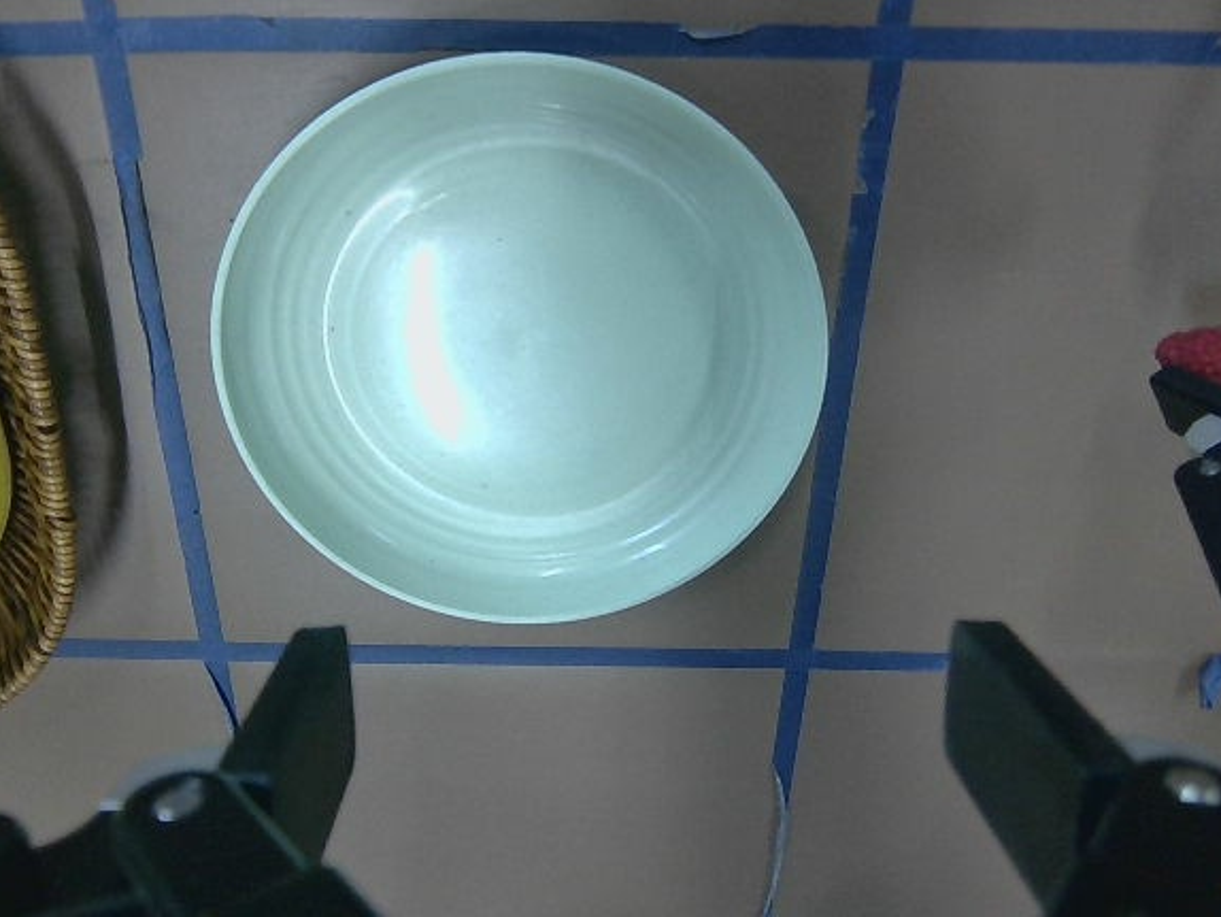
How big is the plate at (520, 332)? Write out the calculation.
Actual size ≈ 19.3 cm
Edges: (213, 338), (826, 338)
Apparent size = 826 - 213 = 613 px
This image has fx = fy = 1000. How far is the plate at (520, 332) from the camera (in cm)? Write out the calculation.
Distance from the camera = focal length × actual size / apparent size = 1000 × 19.3 / 613 = 31.5 cm
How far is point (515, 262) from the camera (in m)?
0.321
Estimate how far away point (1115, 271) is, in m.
0.328
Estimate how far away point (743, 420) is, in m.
0.339
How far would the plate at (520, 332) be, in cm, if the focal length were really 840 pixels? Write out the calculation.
Distance from the camera = focal length × actual size / apparent size = 840 × 19.3 / 613 = 26.4 cm
